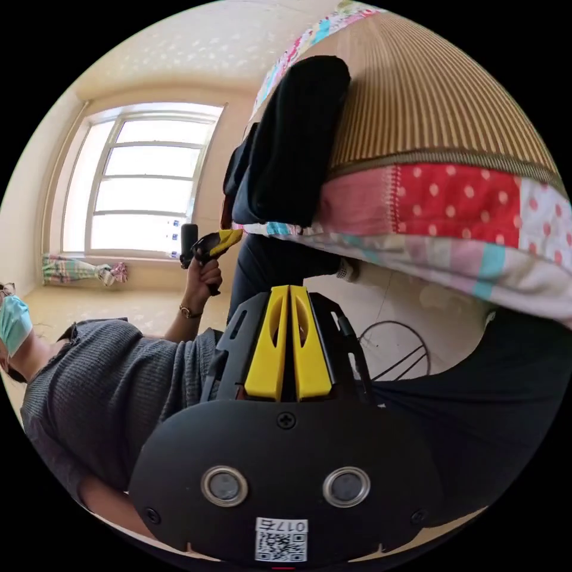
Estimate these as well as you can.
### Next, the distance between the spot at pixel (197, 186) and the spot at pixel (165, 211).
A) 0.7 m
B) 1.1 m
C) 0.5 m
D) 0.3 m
C)

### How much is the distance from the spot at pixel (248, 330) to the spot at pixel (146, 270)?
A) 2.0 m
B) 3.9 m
A)

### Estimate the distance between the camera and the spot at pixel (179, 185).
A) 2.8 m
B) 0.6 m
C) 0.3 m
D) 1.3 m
D)

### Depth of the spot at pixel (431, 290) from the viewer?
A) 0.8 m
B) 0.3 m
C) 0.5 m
C)

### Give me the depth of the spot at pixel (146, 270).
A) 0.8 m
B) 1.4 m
B)

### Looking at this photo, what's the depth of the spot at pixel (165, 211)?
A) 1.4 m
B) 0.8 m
A)

